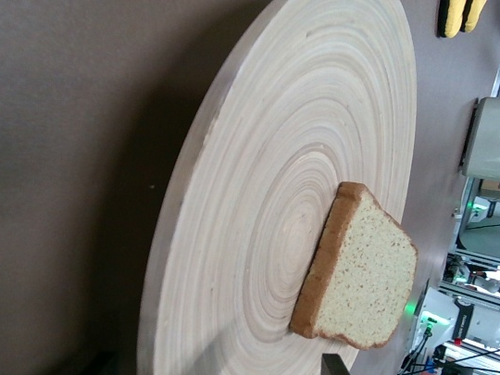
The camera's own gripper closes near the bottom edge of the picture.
Q1. What's the left/right, up/down, in/out move that gets the jaws onto the bread? I need it in centimetres.
A1. right 9.8, up 0.8, forward 11.1

